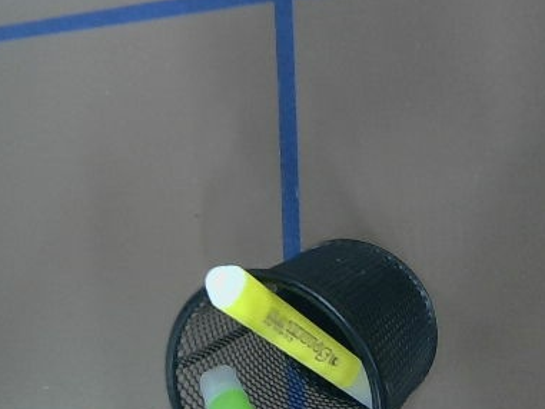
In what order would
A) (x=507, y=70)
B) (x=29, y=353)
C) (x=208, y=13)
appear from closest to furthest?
(x=507, y=70) < (x=208, y=13) < (x=29, y=353)

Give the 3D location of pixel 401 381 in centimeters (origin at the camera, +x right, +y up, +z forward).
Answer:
(5.1, -7.1, 27.8)

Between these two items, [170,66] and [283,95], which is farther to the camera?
[170,66]

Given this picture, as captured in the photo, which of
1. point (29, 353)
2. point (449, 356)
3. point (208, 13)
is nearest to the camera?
point (449, 356)

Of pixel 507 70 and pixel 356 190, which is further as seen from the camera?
pixel 356 190

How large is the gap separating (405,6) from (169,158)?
148 millimetres

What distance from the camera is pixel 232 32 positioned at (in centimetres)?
33.5

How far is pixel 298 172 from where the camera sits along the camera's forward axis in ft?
1.080

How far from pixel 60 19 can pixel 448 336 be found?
10.94 inches

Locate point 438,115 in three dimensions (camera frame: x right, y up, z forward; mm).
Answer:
(73, 40, 297)

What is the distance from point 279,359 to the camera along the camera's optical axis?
31.6cm

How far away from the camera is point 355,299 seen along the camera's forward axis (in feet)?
0.900

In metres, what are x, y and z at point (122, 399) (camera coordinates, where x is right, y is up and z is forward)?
(-0.089, -0.115, 0.395)

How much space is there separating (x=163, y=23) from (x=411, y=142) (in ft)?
0.490

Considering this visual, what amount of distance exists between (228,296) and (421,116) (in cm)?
12.4

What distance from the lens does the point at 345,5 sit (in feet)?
1.012

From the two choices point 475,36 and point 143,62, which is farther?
point 143,62

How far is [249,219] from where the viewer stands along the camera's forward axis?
34.4cm

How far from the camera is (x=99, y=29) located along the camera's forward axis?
37.2 centimetres

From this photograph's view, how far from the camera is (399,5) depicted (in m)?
0.298

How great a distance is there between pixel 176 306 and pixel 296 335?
12.8 centimetres

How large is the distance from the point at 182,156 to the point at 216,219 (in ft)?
0.130

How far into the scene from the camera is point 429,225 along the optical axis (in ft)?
1.001
